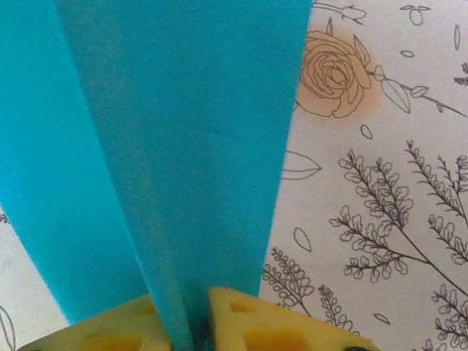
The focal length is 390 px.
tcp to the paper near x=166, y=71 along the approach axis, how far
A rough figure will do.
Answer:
around 3 centimeters
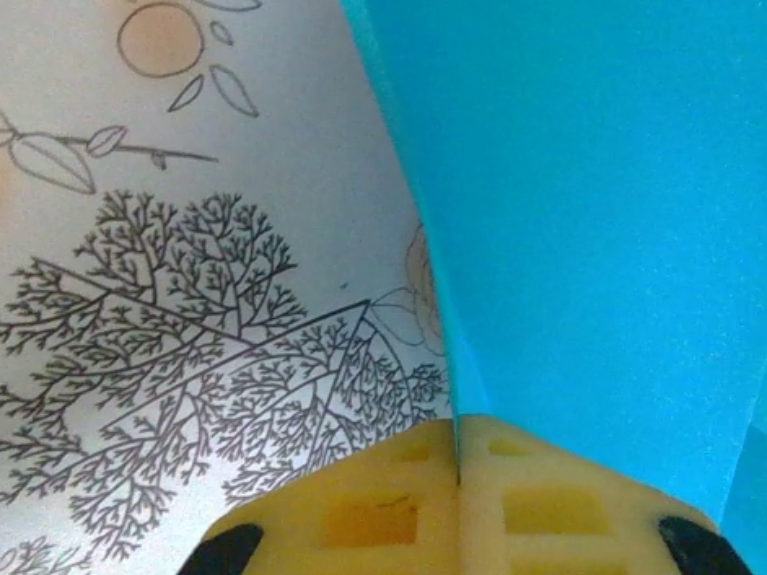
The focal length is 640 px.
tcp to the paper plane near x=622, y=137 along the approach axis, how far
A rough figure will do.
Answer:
around 4 centimeters
